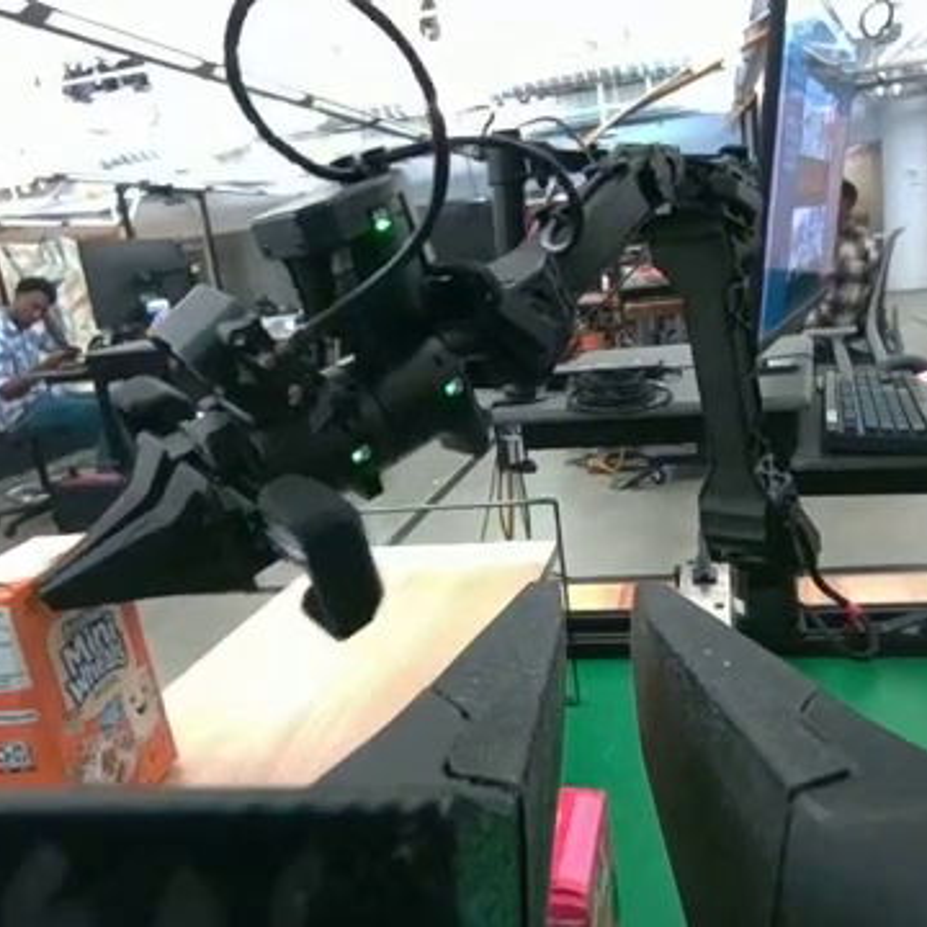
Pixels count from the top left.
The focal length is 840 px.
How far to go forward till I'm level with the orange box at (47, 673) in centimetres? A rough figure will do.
Approx. 19 cm.
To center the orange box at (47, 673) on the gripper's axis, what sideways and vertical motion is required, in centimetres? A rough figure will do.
It's 20 cm left and 13 cm down in the gripper's frame.
